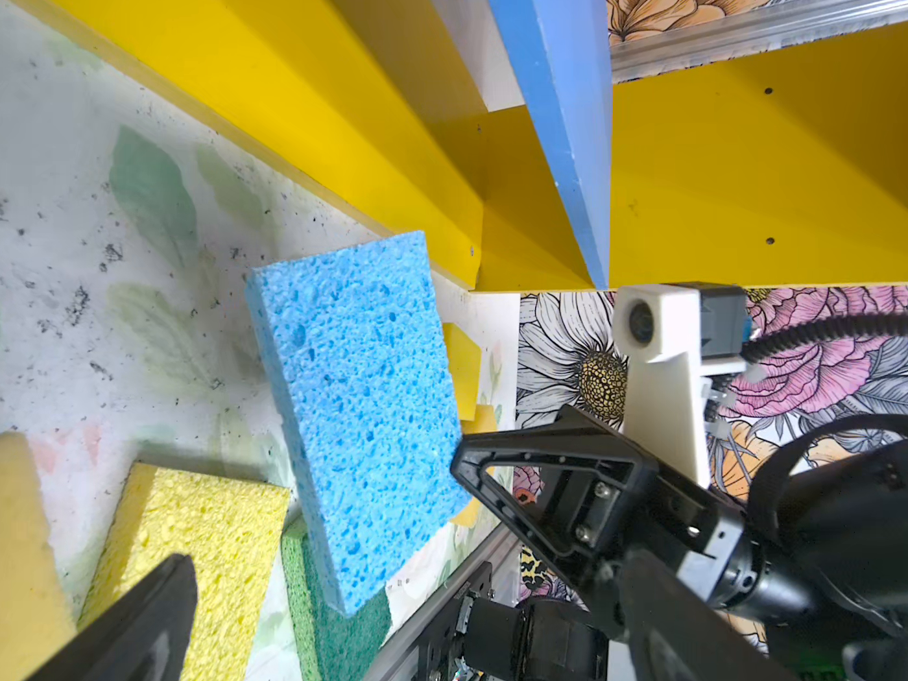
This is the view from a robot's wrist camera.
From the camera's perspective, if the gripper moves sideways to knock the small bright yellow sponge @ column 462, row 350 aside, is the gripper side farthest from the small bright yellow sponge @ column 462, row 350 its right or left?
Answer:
left
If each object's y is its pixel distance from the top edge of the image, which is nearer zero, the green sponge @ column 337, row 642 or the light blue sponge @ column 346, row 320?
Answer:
the light blue sponge
